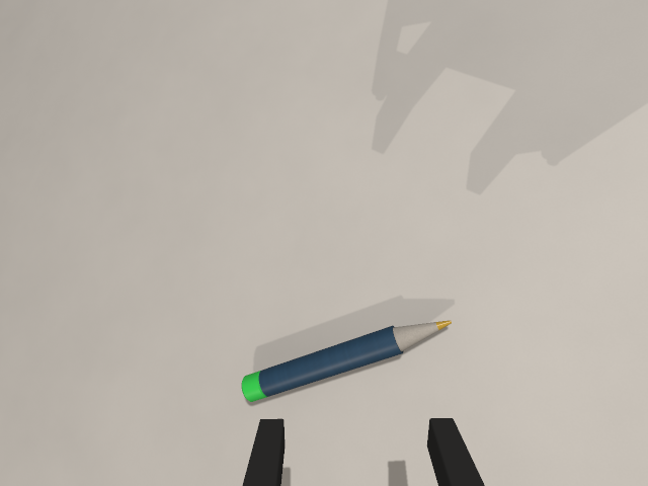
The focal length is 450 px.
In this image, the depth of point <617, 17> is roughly 22 centimetres.
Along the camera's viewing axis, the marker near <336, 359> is 21 centimetres out.
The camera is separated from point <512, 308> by 20 centimetres.
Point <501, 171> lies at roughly 22 centimetres from the camera.
